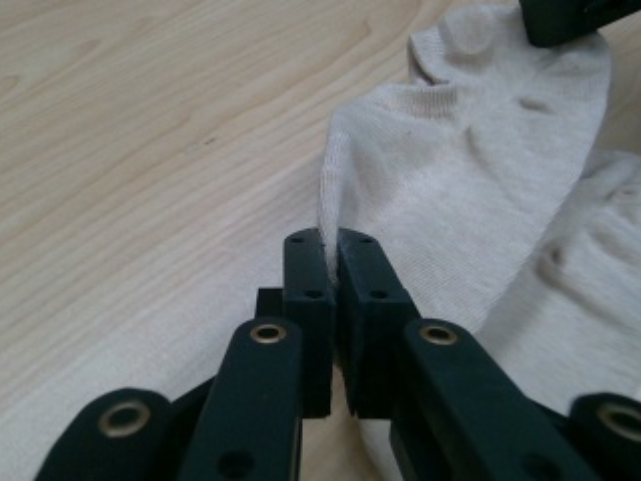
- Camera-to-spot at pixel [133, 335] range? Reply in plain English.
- The distance between the camera and the spot at pixel [133, 335] comes out to 151 mm.
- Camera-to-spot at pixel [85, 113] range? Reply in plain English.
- The distance between the camera and the spot at pixel [85, 113] comes out to 213 mm.
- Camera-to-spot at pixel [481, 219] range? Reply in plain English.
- The distance between the camera and the spot at pixel [481, 219] comes out to 151 mm.
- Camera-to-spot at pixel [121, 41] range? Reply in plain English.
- The distance between the camera and the spot at pixel [121, 41] comes out to 248 mm.
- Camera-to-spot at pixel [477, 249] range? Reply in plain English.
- The distance between the camera and the spot at pixel [477, 249] comes out to 141 mm.
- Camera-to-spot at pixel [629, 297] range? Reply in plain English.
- The distance between the camera and the spot at pixel [629, 297] comes out to 154 mm.
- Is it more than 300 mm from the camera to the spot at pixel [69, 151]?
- no
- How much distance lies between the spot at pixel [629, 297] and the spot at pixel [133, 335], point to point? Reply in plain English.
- The vector from the spot at pixel [629, 297] to the spot at pixel [133, 335] has a length of 171 mm.
